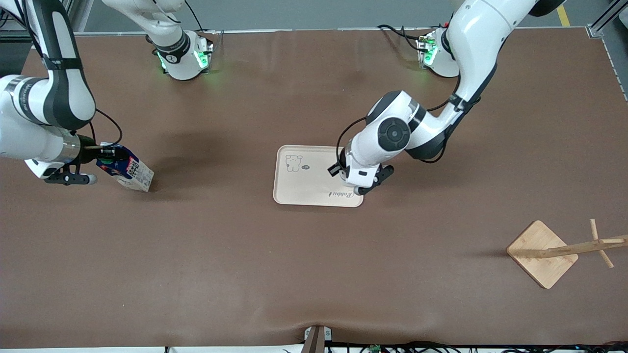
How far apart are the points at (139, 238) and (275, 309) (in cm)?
51.0
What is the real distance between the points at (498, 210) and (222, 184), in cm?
94.3
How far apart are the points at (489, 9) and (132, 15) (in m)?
0.993
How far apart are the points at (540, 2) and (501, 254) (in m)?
0.722
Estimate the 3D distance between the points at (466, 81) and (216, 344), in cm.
96.4
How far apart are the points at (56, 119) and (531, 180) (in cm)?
134.7
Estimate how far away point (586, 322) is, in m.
0.950
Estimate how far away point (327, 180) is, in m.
1.127
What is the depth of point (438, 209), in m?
1.079
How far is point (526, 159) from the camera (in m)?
1.143
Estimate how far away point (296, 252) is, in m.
1.042
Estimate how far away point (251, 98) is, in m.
1.252
